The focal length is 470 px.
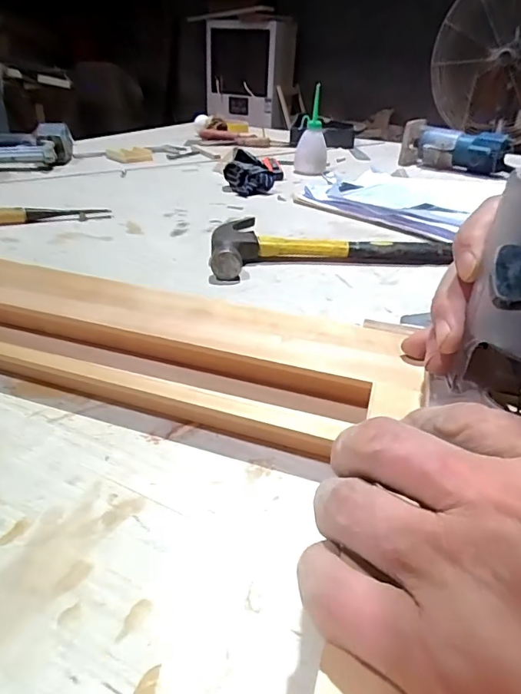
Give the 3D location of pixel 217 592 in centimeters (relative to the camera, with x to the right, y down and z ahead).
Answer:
(-1.8, 10.1, 19.4)

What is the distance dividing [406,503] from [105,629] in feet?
0.408

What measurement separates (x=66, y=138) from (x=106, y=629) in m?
0.918

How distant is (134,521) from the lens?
22.1 cm

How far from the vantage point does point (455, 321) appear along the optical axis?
8.53 inches

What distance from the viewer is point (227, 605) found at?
0.623 ft

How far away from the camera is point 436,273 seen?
507 millimetres

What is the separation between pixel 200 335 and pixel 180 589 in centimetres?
14.2

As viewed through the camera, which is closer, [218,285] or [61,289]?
[61,289]

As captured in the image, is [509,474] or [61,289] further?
[61,289]

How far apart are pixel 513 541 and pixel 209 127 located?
1.252 meters

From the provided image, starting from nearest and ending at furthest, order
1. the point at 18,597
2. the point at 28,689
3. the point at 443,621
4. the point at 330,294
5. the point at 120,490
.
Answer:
1. the point at 443,621
2. the point at 28,689
3. the point at 18,597
4. the point at 120,490
5. the point at 330,294

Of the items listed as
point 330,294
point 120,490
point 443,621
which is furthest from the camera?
point 330,294

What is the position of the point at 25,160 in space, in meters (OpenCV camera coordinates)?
(-0.408, -0.325, 0.822)

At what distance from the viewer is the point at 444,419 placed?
17.0cm

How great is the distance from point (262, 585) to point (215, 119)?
119.8cm

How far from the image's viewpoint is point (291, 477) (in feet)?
0.820

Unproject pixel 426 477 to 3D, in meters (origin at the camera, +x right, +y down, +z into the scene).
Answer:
(0.049, 0.039, 0.141)

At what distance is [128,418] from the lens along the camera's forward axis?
0.285 meters

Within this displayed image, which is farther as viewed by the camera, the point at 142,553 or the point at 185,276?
the point at 185,276

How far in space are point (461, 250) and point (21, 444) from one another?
0.248m

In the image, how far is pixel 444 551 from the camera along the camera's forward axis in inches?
5.00

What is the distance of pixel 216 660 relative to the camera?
0.565 ft
